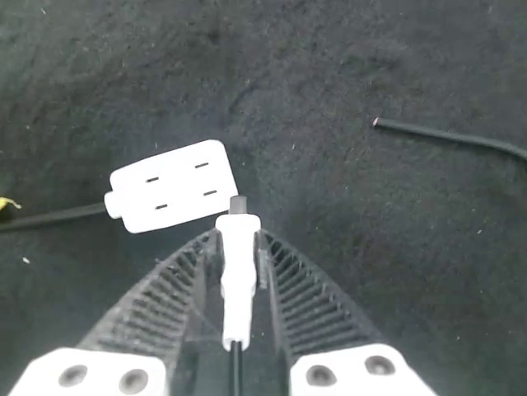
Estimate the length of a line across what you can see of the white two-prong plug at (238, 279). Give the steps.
Actual size ~ 5.0 cm
Edges: (238, 196), (238, 341)
Size in the image = 341 - 196 = 145 px
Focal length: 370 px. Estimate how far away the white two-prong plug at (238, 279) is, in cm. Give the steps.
Distance = focal length * actual size / size in the image = 370 * 5.0 / 145 = 12.8 cm
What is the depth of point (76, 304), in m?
0.172
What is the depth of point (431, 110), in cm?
18.0
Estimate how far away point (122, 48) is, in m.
0.180
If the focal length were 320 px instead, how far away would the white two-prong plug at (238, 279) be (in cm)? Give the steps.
Distance = focal length * actual size / size in the image = 320 * 5.0 / 145 = 11.0 cm
